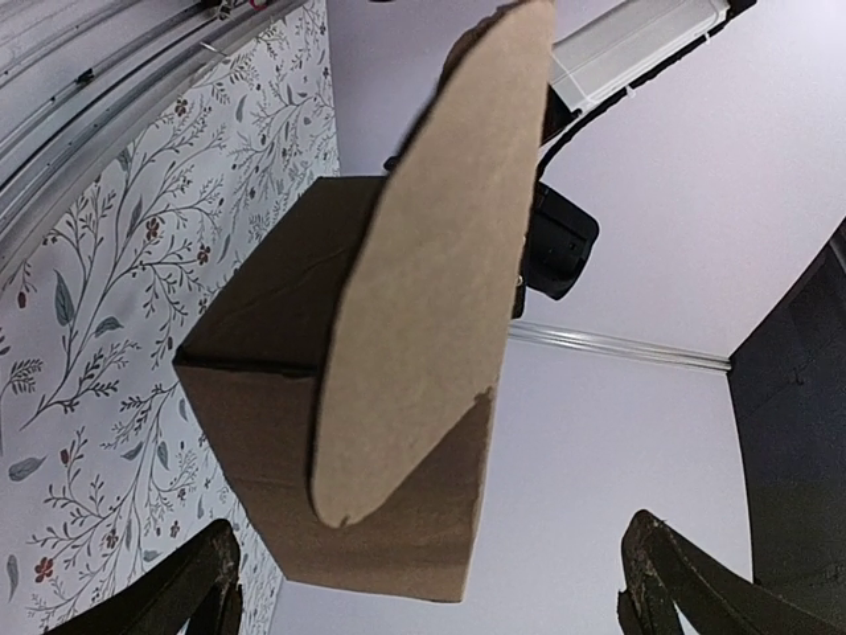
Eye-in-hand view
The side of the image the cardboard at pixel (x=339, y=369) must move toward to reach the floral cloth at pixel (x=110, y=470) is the left.
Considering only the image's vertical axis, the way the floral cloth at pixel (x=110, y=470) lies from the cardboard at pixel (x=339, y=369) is down.
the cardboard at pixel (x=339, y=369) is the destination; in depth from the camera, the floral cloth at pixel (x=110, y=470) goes closer
